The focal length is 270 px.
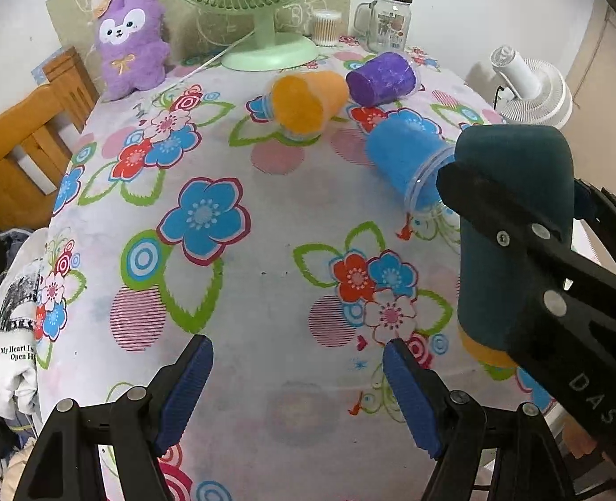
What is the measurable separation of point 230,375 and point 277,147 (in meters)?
0.22

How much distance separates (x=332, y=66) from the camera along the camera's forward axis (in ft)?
1.24

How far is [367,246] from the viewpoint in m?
0.22

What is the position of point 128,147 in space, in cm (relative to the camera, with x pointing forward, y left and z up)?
(28.2, 23.1, 13.9)

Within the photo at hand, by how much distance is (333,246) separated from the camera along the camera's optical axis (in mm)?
217

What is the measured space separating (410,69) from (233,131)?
0.775 feet

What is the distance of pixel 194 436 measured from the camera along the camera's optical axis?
0.14 metres

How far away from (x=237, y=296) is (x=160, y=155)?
0.20 metres

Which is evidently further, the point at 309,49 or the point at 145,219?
the point at 309,49

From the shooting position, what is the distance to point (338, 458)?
14.3 centimetres

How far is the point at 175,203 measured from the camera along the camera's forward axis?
0.24 meters

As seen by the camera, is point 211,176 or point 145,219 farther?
point 211,176

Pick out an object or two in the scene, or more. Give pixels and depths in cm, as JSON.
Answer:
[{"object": "floral tablecloth", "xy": [271, 232], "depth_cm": 22.2}, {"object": "blue cup", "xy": [408, 161], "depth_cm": 19.7}]

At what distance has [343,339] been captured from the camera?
0.601 feet

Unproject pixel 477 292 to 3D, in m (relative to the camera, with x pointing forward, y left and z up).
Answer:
(0.101, -0.074, -0.017)

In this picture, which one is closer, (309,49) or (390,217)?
(390,217)

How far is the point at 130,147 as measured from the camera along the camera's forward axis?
281 millimetres

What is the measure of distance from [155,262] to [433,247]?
0.784ft
